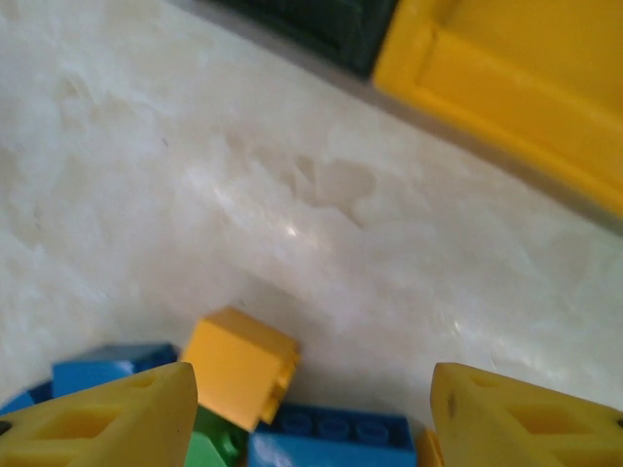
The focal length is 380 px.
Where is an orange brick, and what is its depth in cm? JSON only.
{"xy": [239, 365], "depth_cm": 15.1}
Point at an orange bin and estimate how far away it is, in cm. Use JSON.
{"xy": [506, 88], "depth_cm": 12.8}
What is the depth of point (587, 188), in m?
0.136
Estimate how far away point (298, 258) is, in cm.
18.1
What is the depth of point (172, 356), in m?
0.182
